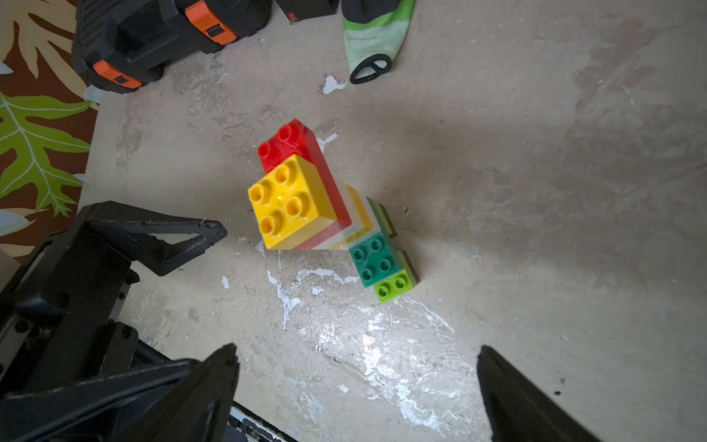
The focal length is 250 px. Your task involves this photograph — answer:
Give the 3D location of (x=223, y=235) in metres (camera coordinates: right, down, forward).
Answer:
(-0.099, 0.011, 0.192)

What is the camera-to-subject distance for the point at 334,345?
0.265 meters

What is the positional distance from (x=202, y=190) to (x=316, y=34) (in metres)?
0.257

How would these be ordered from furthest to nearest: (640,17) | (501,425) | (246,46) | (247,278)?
(246,46)
(247,278)
(640,17)
(501,425)

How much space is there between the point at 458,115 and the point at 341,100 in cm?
13.1

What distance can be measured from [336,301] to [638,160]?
0.901 feet

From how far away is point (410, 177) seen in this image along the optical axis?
0.821 feet

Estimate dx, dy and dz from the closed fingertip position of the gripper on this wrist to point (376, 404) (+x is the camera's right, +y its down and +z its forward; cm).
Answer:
(2.4, 11.7, 14.7)

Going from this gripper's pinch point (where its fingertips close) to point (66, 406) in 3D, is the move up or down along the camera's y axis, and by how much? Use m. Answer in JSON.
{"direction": "down", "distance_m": 0.024}

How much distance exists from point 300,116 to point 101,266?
0.765 feet

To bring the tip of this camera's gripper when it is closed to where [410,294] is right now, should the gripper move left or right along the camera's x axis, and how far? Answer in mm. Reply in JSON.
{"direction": "right", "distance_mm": 56}

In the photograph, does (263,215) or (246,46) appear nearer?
(263,215)

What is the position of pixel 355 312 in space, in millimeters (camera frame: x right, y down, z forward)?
(5, 90, 259)

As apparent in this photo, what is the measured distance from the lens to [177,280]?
37.4 cm

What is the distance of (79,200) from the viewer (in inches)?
21.55

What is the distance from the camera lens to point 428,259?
0.236m

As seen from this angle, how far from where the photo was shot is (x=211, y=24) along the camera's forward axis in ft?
1.077

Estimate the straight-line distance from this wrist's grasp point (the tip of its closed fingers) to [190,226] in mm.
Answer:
150

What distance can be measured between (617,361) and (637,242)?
81 mm

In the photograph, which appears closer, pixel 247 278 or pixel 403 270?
pixel 403 270

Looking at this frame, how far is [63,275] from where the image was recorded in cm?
14.3

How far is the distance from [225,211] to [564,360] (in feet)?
1.275

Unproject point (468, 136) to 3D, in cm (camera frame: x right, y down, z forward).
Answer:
(11.0, -7.3, 23.2)

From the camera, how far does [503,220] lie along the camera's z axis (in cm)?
21.5

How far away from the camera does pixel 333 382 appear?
0.262m

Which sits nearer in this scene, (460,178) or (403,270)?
(403,270)

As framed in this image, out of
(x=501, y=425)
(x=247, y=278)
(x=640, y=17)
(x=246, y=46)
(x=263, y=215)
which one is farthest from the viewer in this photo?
(x=246, y=46)
